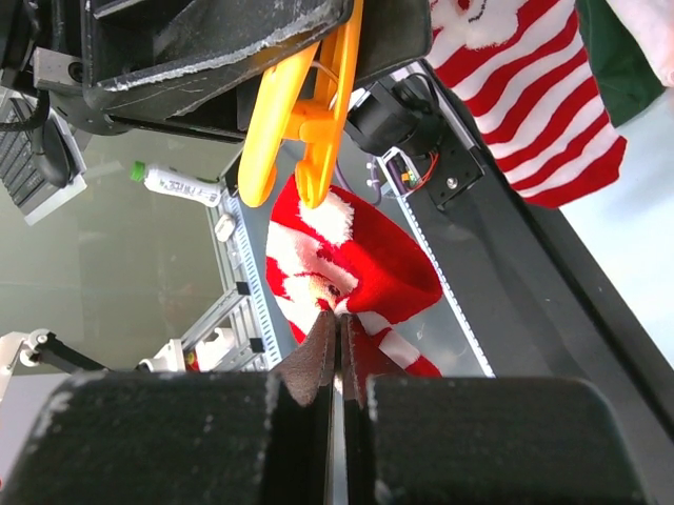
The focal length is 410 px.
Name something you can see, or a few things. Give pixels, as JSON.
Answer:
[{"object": "striped sock", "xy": [348, 279]}, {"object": "dark green garment", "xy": [621, 53]}]

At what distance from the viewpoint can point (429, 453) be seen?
35mm

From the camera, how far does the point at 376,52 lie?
0.114 meters

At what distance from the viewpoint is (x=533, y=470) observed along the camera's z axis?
0.036 metres
